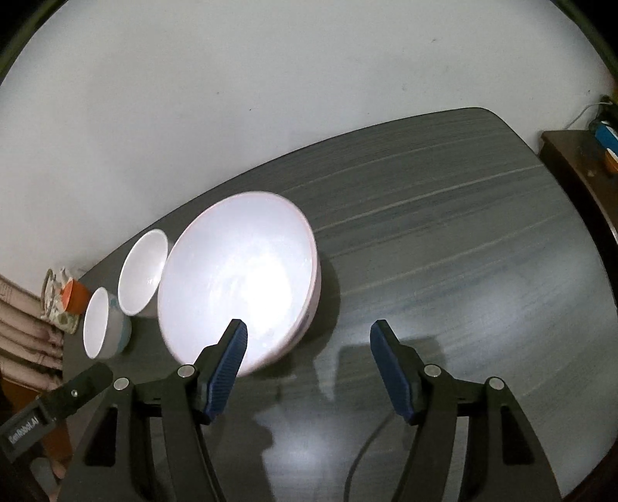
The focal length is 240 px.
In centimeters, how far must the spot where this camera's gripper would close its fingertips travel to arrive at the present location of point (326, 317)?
8.7

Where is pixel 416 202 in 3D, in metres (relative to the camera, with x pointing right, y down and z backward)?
(0.116, -0.063, -0.230)

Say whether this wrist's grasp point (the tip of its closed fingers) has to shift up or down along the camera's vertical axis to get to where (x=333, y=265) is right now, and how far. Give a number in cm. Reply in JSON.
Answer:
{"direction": "up", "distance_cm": 3.3}

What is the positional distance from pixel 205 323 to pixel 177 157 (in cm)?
25.1

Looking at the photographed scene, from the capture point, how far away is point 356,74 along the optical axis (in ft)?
0.75

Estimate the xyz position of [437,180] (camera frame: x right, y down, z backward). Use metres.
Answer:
(0.149, -0.094, -0.233)

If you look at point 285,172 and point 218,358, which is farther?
point 285,172

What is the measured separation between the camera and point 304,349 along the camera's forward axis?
20.7cm

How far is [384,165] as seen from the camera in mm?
263

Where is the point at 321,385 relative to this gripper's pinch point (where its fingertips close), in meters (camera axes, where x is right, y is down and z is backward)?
(0.011, 0.071, -0.060)

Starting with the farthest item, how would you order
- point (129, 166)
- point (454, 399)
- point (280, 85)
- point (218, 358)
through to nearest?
point (129, 166)
point (280, 85)
point (218, 358)
point (454, 399)

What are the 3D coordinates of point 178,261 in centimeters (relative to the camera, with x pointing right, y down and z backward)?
(-12.2, -0.1, -20.2)

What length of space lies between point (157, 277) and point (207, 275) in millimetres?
139

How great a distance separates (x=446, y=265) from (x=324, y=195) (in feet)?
0.52

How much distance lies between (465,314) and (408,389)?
150 millimetres

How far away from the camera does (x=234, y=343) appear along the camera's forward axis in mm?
93

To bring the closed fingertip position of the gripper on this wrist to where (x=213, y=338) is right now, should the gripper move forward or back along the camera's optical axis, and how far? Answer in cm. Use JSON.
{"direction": "forward", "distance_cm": 5.9}

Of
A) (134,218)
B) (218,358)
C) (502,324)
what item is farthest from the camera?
(134,218)

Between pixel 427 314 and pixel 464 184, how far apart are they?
0.518 ft

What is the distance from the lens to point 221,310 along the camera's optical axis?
0.685 ft

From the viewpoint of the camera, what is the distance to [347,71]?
0.740ft

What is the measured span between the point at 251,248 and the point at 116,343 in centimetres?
26.3

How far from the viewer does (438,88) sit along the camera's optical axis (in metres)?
0.24

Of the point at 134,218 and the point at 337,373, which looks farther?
the point at 134,218

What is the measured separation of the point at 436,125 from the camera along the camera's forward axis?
26.7 centimetres

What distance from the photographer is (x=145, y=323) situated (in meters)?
0.29

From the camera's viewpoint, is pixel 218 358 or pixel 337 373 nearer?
pixel 218 358
